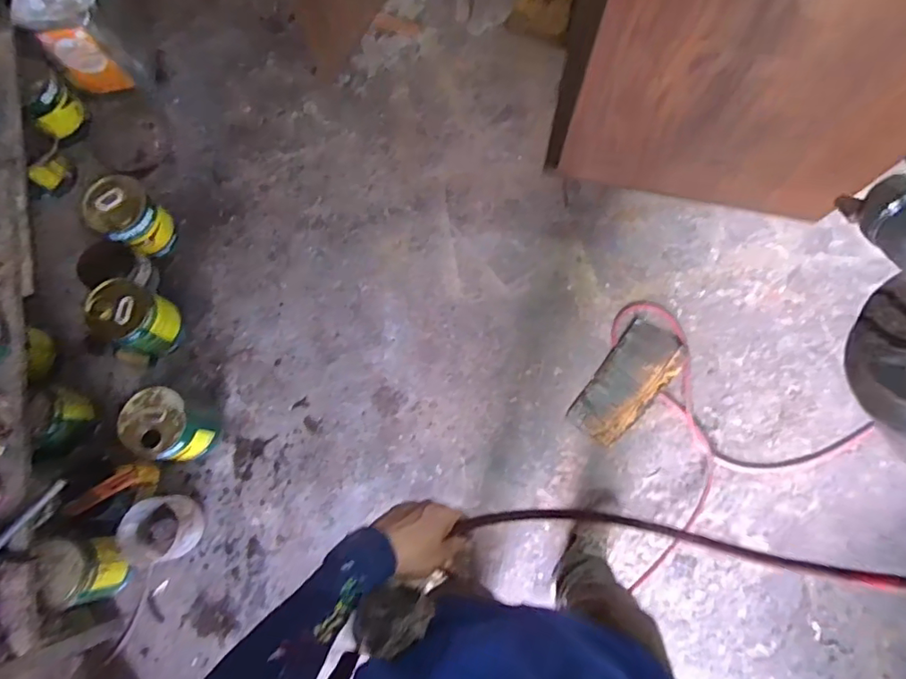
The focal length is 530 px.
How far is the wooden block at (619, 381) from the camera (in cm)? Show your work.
Opposite edges: (668, 330), (590, 437)
True span: about 36.8 cm
Span in pixels = sqrt((668 - 590)^2 + (437 - 330)^2) = 132 px
Distance = focal length * true span / span in pixels = 530 * 36.8 / 132 = 147.8 cm
